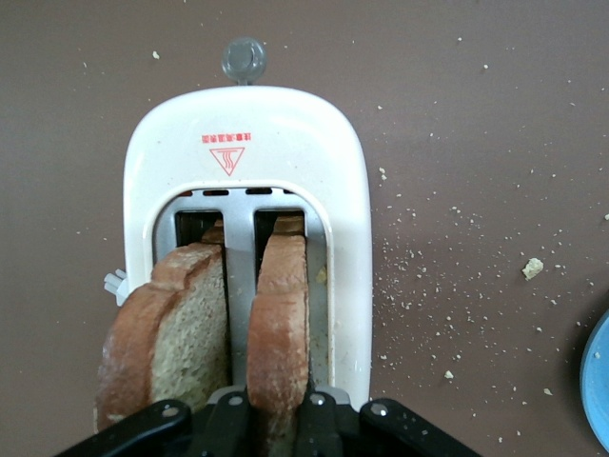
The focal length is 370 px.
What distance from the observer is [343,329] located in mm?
182

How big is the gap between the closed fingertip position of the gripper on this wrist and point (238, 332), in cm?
4.0

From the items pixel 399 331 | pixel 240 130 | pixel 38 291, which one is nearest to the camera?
pixel 240 130

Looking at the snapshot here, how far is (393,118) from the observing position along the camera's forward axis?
321 mm

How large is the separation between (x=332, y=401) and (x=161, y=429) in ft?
0.169

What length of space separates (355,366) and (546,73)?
11.43 inches

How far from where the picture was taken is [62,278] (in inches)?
14.61

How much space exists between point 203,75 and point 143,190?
0.194 meters

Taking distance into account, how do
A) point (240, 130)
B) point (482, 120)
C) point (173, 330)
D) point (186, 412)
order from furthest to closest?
point (482, 120) > point (240, 130) > point (173, 330) > point (186, 412)

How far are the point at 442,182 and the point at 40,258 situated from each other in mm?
399

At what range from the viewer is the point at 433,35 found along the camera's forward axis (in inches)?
12.20

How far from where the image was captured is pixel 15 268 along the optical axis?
37.5 cm

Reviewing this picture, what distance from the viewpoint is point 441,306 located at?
0.335 meters

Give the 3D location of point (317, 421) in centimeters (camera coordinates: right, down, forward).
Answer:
(0.3, 5.4, 10.4)

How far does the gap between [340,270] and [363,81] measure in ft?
0.684

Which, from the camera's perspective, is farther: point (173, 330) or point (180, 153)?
point (180, 153)

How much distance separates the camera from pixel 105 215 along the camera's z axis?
0.358m

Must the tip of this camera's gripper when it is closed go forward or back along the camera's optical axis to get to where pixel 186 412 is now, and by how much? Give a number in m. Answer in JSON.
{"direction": "back", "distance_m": 0.053}

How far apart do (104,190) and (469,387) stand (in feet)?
1.293

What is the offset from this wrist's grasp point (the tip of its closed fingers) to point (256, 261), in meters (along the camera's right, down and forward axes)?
(-0.016, -0.048, 0.025)

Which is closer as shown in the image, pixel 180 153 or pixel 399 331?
pixel 180 153

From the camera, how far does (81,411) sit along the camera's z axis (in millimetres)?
387

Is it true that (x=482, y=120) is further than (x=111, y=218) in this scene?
No

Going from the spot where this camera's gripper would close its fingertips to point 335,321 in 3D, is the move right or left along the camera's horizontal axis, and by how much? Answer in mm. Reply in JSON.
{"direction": "right", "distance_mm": 24}

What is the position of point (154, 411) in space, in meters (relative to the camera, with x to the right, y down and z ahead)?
(-0.046, 0.054, 0.110)

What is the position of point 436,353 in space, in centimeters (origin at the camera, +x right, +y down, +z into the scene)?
(11.9, 11.2, 34.1)

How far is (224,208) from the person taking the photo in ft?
0.608
